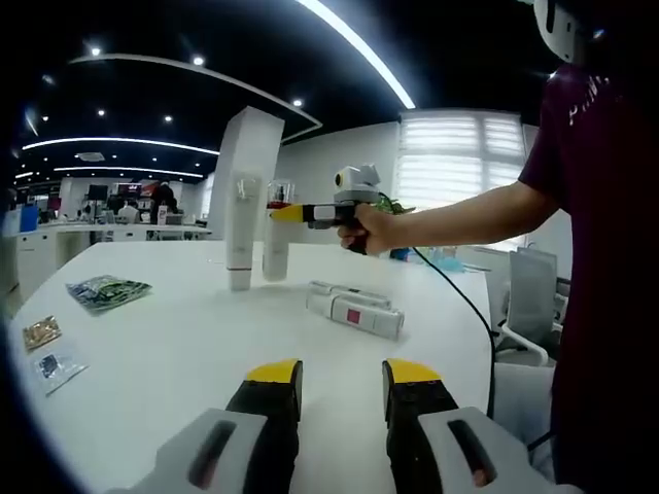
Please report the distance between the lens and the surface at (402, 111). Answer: The surface at (402, 111) sits about 246.6 cm away.
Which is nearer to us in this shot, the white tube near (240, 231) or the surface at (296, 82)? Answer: The white tube near (240, 231), by the look of it.
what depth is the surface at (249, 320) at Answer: About 22.3 cm.
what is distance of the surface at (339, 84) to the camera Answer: The camera is 211.8 cm from the surface at (339, 84).
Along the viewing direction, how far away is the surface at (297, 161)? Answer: I'd say 360.4 cm.
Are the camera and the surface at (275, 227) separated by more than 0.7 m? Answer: No.
